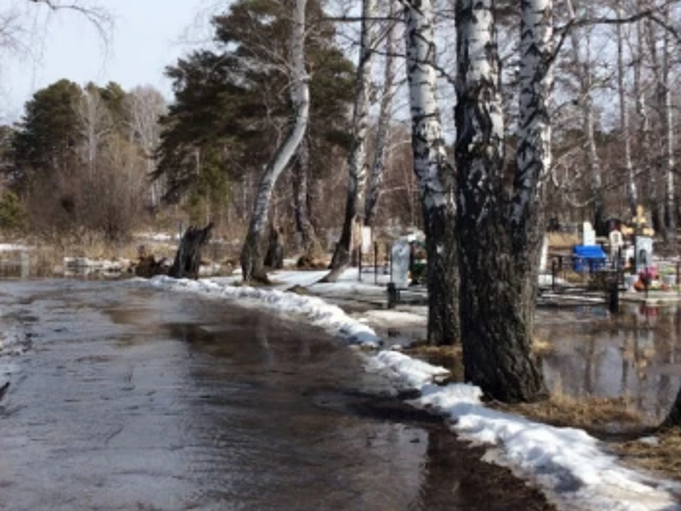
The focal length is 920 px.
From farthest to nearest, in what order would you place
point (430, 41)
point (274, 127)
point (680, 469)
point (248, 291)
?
point (274, 127), point (248, 291), point (430, 41), point (680, 469)

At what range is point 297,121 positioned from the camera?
23951 millimetres

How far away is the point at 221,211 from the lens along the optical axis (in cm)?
4688

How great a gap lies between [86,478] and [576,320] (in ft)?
39.2

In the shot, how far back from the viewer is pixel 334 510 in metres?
5.50

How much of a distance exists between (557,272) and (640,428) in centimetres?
1618

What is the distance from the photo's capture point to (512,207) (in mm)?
8742

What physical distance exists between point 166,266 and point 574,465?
27317 millimetres

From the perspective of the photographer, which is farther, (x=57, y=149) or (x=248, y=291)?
(x=57, y=149)

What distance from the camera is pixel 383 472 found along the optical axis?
632 centimetres

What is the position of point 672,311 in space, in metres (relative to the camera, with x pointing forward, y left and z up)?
(18.40, -6.59, -1.11)

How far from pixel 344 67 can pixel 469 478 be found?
1347 inches

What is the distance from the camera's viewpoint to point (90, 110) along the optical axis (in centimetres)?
7062

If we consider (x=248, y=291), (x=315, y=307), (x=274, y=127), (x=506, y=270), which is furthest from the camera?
(x=274, y=127)

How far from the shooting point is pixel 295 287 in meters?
22.7

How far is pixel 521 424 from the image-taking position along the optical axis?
23.9 ft

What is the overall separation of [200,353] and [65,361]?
5.69 ft

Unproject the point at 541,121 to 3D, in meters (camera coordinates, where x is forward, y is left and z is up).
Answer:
(8.94, -1.94, 1.29)

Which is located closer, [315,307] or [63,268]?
[315,307]

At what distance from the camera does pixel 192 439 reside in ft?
23.9

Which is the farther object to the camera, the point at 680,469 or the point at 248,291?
the point at 248,291

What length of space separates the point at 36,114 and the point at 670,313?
63076mm

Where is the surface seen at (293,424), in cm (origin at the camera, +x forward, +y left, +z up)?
(785, 40, -144)
